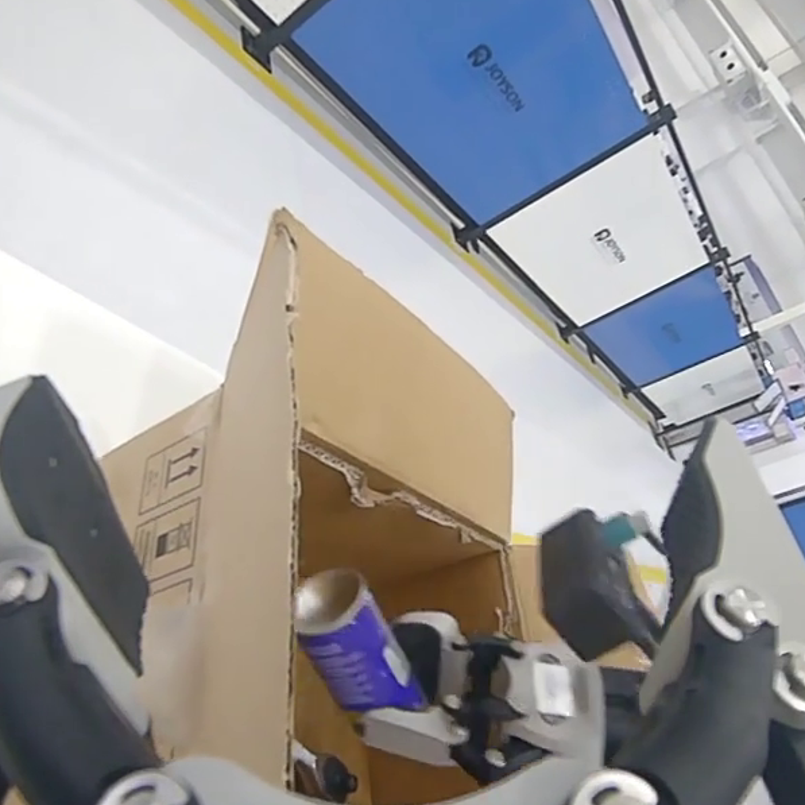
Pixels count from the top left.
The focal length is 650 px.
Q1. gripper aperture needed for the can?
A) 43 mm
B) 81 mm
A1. A) 43 mm

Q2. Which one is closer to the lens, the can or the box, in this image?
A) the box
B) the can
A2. B) the can

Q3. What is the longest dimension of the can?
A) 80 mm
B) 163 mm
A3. A) 80 mm

